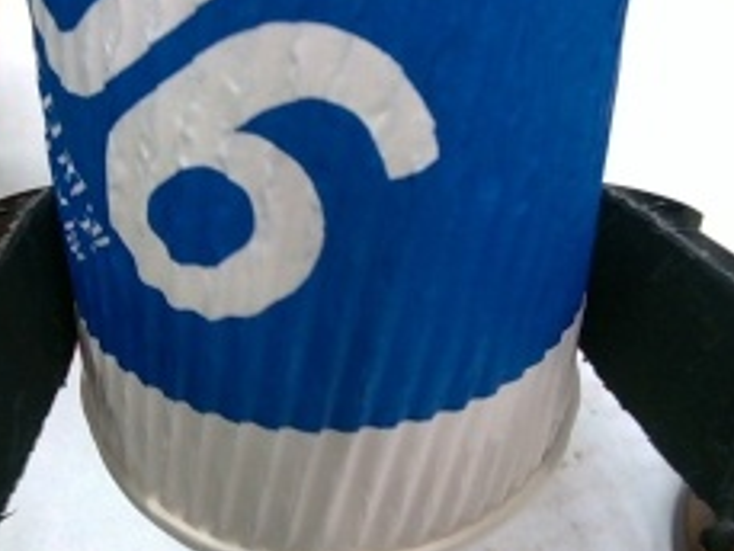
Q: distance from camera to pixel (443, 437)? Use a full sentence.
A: The z-distance from the camera to pixel (443, 437) is 0.085 metres.
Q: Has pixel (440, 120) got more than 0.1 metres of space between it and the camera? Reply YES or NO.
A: NO.
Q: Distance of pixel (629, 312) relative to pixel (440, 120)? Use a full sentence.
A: A straight line from pixel (440, 120) to pixel (629, 312) would be 0.046 metres long.
